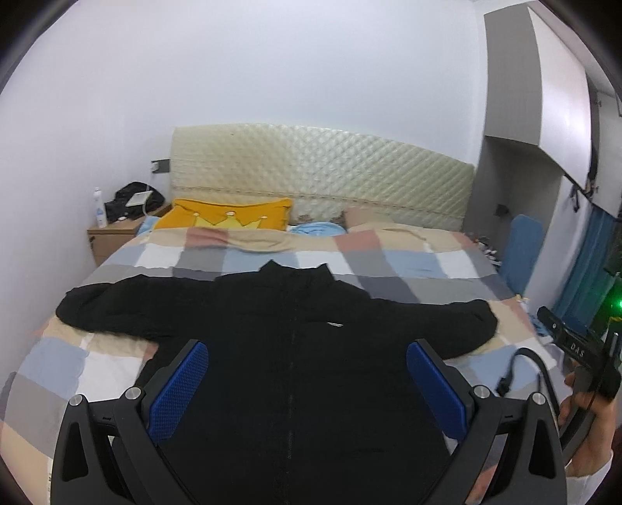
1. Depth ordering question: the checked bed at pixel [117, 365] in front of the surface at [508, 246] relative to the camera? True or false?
True
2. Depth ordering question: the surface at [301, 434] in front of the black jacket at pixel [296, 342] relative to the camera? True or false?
True
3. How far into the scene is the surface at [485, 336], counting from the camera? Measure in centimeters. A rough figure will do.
55 cm
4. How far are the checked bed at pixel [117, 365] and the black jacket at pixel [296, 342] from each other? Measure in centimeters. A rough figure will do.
42 cm
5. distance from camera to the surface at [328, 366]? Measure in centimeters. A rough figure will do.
44 cm
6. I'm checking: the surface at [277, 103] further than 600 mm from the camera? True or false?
True
